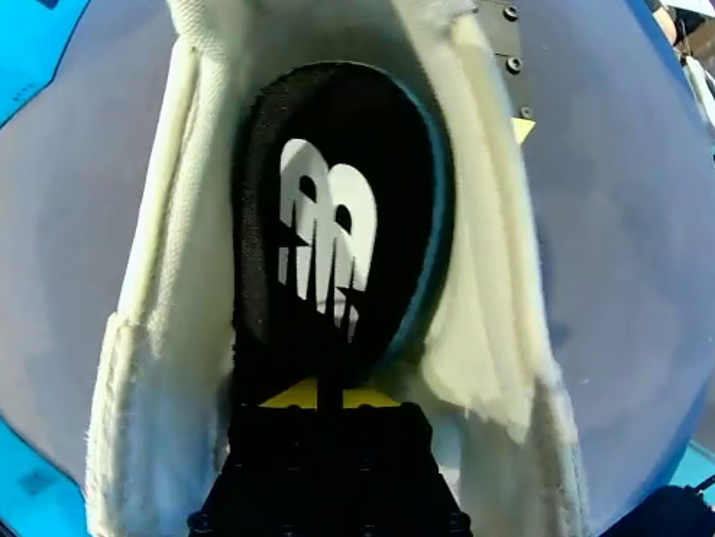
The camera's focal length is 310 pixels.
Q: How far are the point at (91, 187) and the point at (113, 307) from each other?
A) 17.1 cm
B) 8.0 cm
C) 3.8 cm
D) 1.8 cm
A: B
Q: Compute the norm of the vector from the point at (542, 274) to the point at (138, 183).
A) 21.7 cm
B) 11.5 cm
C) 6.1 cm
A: A
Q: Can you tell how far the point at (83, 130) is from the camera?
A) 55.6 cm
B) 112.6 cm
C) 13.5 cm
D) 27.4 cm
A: C
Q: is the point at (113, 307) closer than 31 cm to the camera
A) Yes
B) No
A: A
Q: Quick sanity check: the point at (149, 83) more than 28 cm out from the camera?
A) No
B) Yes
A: A
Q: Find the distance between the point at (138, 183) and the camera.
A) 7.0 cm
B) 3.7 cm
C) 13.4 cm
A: C
